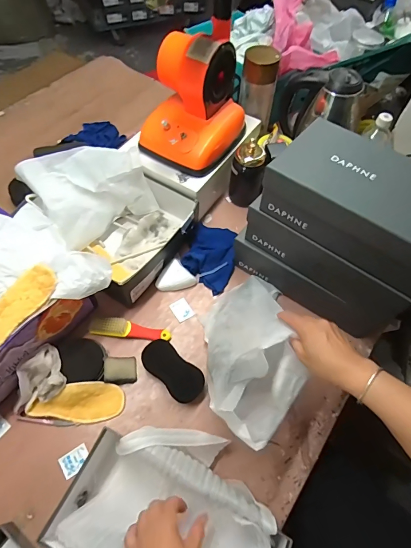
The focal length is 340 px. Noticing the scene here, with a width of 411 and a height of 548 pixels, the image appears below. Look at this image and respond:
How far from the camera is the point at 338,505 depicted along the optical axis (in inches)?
21.75

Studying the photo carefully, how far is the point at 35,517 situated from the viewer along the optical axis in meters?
0.526

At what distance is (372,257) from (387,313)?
0.572ft

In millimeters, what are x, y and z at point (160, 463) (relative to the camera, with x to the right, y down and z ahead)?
(-64, 264, 481)

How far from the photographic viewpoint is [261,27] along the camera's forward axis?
3.122 ft

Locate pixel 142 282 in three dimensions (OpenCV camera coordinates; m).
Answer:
(-0.127, 0.017, 0.692)

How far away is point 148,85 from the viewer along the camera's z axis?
3.512 feet

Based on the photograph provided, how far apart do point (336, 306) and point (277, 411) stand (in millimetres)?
263

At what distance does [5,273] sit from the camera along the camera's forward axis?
0.568 m

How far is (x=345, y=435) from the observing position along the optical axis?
59.6 centimetres

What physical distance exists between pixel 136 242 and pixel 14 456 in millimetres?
454

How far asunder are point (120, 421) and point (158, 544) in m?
0.216

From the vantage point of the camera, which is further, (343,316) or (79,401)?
(343,316)

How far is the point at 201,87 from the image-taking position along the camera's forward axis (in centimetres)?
66.2

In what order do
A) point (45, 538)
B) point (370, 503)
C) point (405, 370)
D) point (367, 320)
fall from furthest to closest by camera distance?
point (405, 370) > point (367, 320) > point (370, 503) > point (45, 538)

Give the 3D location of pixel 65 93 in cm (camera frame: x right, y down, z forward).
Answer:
(-43.3, -55.8, 106.6)

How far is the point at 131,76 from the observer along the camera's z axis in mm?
1102

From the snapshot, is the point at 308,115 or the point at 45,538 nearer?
the point at 45,538

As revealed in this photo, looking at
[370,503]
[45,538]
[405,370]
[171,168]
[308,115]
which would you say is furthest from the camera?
[405,370]

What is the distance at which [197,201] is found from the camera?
73.9 centimetres

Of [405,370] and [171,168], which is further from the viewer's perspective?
[405,370]

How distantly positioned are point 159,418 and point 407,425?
38.9 centimetres

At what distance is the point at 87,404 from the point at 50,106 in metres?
0.873
